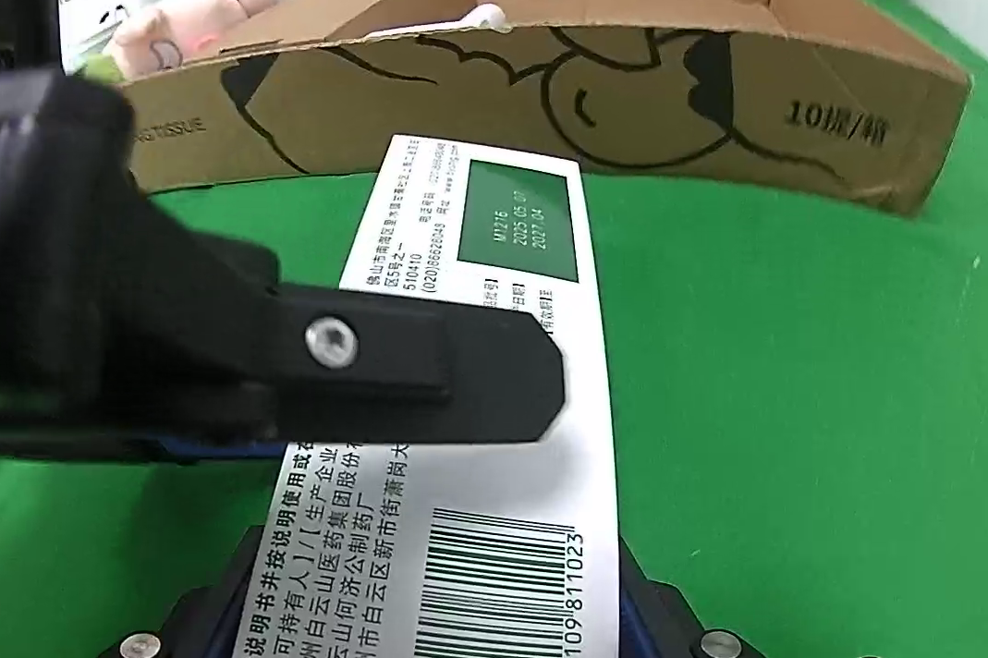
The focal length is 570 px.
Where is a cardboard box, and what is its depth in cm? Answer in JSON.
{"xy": [614, 114], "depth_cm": 18.9}
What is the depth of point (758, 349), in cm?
16.0
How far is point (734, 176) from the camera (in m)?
0.20
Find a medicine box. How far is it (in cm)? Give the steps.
Location: (466, 483)
Opposite edges: (281, 468), (617, 519)
Apparent span = √((617 - 281)² + (519 - 468)²) = 340 px
True span ≈ 6.1 cm
Depth = focal length · true span / apparent span = 570 · 6.1 / 340 = 10.2 cm
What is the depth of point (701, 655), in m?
0.07
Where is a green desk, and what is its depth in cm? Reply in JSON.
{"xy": [845, 409], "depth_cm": 14.0}
